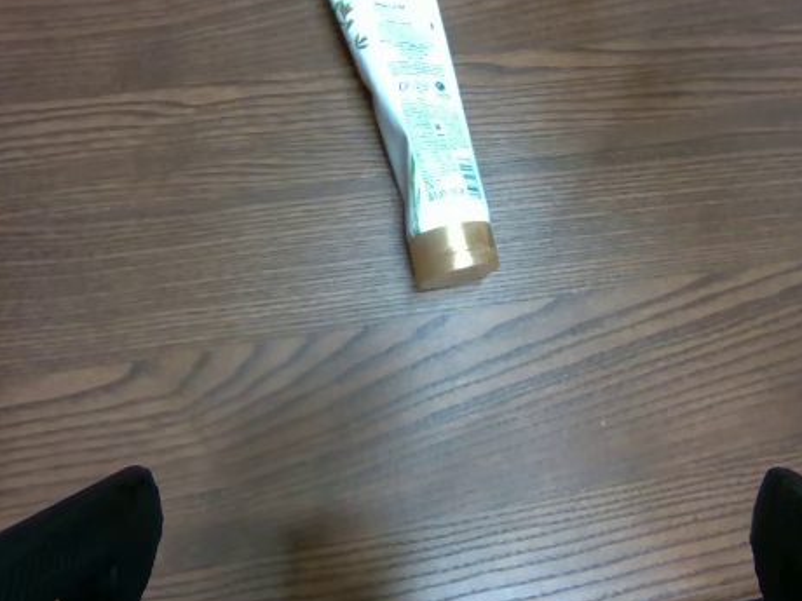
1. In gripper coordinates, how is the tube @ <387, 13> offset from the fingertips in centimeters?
left by 3.5 centimeters, up by 7.8 centimeters, forward by 30.0 centimeters
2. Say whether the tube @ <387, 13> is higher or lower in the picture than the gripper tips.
higher
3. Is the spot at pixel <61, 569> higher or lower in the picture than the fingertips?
lower
